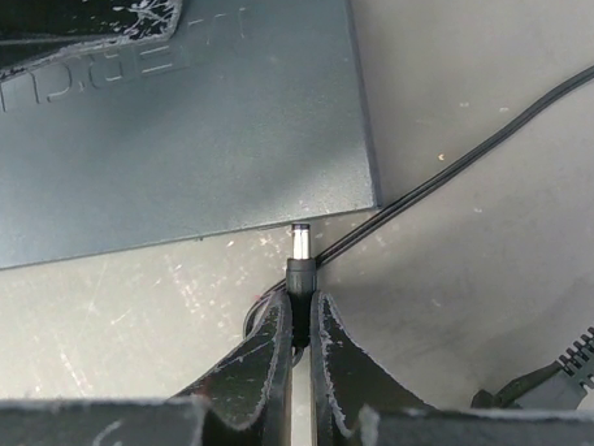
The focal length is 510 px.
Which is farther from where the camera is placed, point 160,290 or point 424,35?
point 160,290

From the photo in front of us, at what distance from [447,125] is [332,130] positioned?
0.038 meters

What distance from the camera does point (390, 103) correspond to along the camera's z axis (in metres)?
0.144

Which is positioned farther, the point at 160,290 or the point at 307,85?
the point at 160,290

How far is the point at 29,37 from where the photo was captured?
10.4 centimetres

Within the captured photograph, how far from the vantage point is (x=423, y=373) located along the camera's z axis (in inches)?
5.68

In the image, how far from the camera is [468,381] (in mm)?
141

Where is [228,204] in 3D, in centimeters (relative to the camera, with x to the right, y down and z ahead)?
(-1.7, -0.4, 12.9)

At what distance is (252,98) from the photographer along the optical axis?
126 millimetres

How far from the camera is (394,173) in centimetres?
14.4

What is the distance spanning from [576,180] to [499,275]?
0.032m

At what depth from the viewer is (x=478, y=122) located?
0.138m

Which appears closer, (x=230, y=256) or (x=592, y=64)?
(x=592, y=64)

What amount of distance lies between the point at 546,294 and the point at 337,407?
90 mm

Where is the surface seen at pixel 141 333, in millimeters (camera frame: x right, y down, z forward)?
(-50, 36, 165)

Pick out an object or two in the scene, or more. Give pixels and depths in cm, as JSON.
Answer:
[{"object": "plug", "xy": [302, 249], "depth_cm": 14.1}, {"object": "ribbed collar", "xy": [584, 350], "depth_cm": 11.7}]

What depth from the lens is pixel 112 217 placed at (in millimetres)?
136

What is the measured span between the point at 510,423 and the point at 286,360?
0.065 metres
